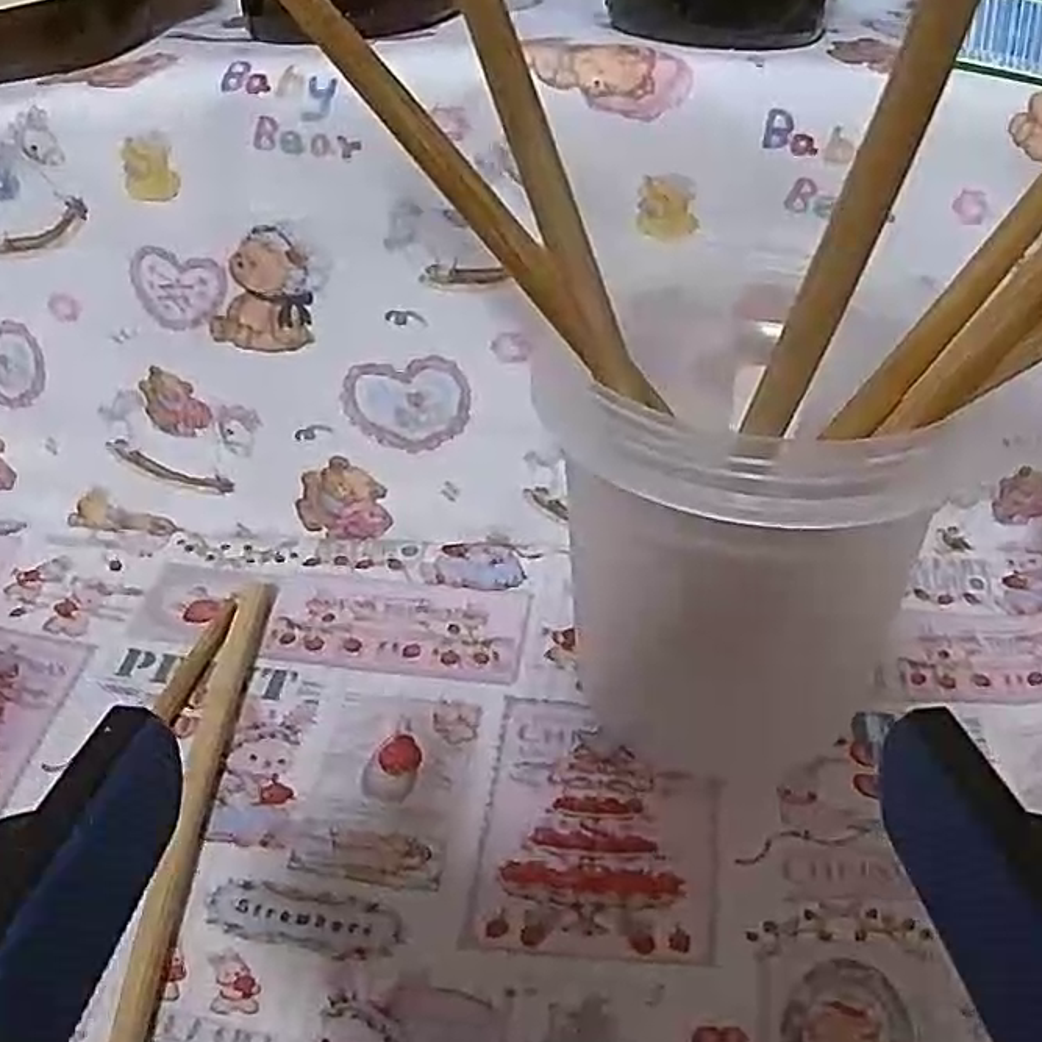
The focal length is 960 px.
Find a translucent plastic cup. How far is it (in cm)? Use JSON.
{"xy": [735, 574], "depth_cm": 17.5}
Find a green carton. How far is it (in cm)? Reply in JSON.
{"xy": [1030, 10], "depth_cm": 20.1}
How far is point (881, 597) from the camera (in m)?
0.189
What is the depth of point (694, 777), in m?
0.222
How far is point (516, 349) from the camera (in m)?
0.259
